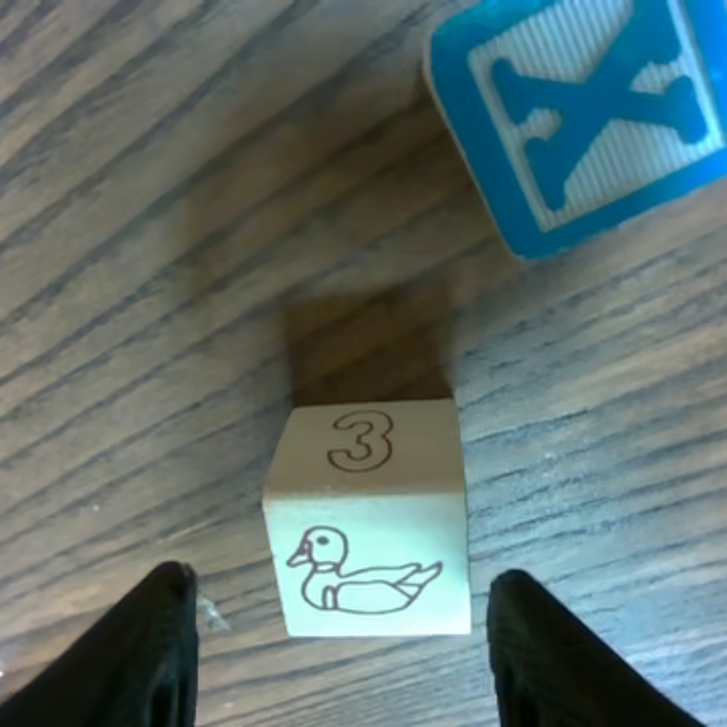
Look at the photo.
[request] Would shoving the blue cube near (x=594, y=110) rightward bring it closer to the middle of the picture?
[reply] no
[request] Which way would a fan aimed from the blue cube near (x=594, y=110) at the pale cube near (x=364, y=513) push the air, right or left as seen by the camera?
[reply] left
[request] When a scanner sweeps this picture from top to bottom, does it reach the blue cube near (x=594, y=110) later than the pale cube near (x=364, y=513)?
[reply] no
